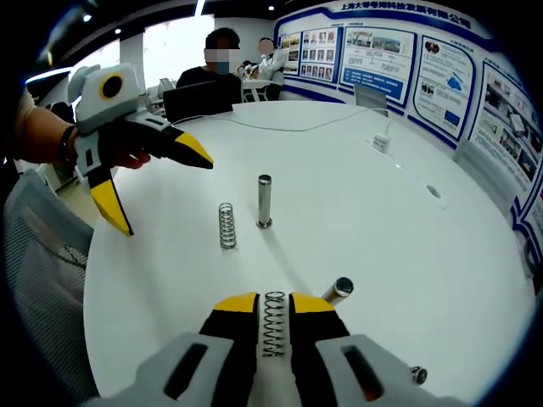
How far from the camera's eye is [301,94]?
319.3 cm

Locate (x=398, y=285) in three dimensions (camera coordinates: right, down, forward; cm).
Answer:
(12.4, 7.7, 13.6)

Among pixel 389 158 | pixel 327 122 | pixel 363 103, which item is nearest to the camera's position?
pixel 389 158

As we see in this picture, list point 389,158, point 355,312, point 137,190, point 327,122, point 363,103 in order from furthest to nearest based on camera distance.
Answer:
point 363,103, point 327,122, point 389,158, point 137,190, point 355,312

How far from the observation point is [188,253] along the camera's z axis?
0.509 ft

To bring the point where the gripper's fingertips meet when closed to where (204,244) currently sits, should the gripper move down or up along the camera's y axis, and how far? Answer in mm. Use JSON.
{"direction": "up", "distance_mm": 26}

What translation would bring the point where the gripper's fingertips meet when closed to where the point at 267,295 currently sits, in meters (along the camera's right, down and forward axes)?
(-0.010, 0.008, 0.007)

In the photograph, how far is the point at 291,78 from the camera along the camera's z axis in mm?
3260

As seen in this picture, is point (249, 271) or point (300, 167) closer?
point (249, 271)

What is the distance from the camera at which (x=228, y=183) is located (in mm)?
237

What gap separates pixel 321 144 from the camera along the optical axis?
13.76 inches

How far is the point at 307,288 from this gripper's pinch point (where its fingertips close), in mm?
28

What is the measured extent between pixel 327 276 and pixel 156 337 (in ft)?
0.526

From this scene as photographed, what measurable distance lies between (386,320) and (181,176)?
1.037ft

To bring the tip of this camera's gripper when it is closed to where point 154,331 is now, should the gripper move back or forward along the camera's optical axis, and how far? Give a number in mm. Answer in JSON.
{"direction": "back", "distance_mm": 30}

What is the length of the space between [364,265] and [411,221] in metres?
0.121

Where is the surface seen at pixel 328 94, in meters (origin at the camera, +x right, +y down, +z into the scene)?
(0.930, -1.985, 2.535)

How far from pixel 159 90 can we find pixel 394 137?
171.28 inches

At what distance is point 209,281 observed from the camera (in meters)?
0.138

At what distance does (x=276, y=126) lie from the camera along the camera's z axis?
411mm

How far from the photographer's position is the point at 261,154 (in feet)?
0.980

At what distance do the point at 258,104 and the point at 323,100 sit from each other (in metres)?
2.773

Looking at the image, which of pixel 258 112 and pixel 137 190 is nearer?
pixel 137 190

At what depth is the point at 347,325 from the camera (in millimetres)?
114

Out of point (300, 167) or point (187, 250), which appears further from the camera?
point (300, 167)

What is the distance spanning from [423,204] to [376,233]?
151mm

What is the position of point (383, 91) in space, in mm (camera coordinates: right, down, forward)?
(1385, -1513, 1604)
